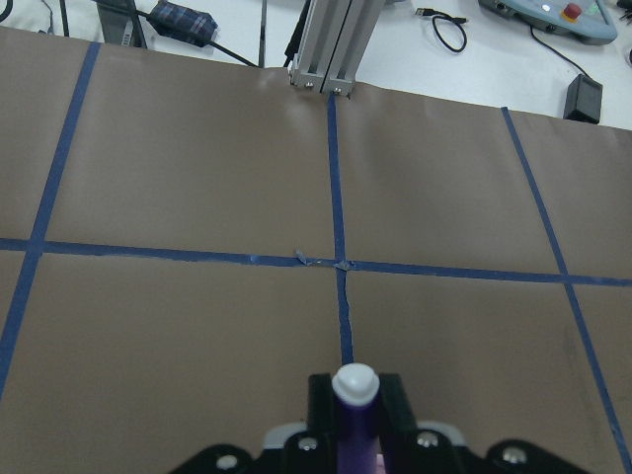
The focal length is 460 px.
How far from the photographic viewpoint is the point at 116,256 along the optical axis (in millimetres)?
364

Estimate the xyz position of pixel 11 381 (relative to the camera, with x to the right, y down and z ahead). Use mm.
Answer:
(-205, 95, 304)

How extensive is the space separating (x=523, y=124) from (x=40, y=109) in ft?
1.764

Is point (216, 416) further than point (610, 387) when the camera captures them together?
No

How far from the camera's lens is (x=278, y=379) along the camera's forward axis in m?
0.350

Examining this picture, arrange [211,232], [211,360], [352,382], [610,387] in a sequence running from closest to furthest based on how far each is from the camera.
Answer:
[352,382] → [211,360] → [211,232] → [610,387]

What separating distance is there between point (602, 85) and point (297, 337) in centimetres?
78.1

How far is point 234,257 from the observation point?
390 mm

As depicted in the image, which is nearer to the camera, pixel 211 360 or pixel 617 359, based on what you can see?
pixel 211 360

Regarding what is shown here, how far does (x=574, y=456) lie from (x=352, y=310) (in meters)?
0.220

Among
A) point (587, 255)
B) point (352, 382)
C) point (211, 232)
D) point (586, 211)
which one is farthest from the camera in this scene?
point (586, 211)

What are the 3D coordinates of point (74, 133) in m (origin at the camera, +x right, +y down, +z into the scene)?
(-0.218, -0.094, 0.408)

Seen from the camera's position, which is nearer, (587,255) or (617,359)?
(617,359)

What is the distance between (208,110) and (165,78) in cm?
5.7

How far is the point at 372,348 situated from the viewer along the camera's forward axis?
38.2cm

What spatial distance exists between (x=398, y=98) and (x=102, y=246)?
1.194 feet

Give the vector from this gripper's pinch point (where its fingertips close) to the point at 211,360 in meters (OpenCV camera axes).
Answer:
(-0.093, 0.034, 0.183)

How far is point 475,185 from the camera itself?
0.505m

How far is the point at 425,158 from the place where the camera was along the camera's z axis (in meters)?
0.505

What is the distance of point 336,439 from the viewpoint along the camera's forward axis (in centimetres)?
11.5

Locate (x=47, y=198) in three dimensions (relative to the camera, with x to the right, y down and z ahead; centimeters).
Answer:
(-22.1, -3.3, 37.3)

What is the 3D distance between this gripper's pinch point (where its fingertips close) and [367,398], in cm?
2.5

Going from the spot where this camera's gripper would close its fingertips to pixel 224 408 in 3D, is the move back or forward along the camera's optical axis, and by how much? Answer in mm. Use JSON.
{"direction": "forward", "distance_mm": 170}

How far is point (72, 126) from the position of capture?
0.411 m

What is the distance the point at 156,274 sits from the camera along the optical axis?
36.5 cm

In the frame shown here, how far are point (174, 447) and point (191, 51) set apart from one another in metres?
0.477

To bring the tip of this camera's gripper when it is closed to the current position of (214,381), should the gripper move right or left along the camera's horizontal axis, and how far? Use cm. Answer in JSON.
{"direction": "left", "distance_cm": 8.9}
